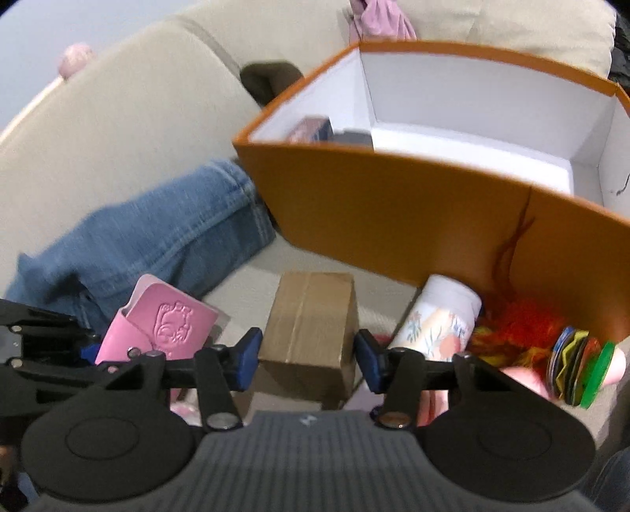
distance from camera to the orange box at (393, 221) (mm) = 171
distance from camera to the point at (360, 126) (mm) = 327
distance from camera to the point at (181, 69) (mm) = 296
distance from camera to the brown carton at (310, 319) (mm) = 131
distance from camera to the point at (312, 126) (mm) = 211
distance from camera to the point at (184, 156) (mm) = 313
